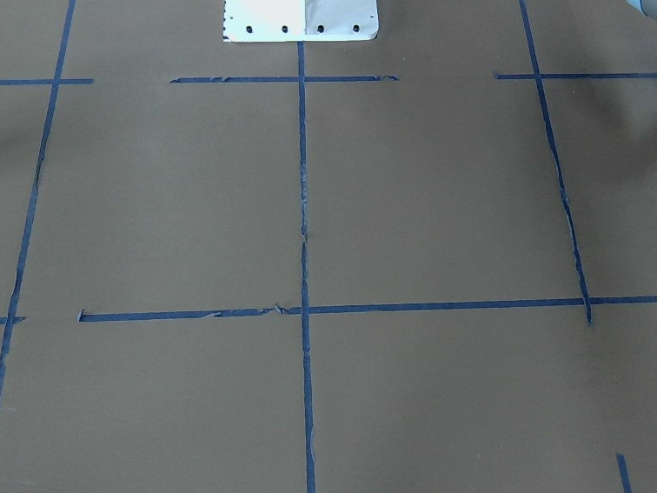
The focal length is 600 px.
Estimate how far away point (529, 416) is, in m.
0.79
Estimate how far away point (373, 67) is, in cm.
101.2
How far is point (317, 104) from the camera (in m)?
0.97
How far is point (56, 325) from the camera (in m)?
0.81
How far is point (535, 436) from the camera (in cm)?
77.9
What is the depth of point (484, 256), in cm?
88.1
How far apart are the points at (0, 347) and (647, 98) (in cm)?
106.2
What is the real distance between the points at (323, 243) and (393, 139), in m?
0.21
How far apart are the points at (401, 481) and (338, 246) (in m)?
0.33
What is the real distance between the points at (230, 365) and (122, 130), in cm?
41.1
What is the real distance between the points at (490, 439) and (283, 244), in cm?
38.9
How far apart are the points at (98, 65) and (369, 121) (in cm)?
45.7
